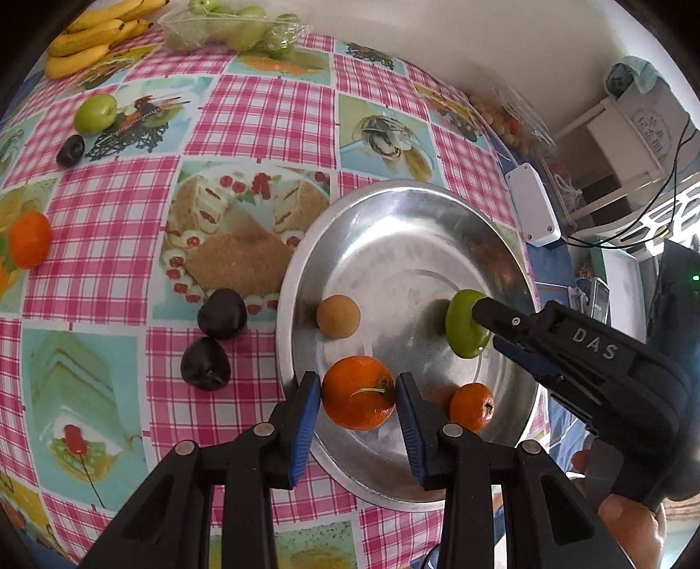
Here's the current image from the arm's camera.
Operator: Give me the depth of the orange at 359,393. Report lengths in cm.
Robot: Looks like 11.3 centimeters.
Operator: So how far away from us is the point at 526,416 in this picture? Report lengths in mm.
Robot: Looks like 187 millimeters.
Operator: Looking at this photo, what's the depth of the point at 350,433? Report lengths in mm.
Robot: Maybe 154 millimeters.
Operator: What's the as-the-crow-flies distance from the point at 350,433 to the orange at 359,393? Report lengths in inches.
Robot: I'd say 2.3 inches.
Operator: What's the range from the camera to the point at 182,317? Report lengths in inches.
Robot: I'd estimate 5.2 inches.
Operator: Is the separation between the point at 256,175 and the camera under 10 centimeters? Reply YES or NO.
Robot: NO
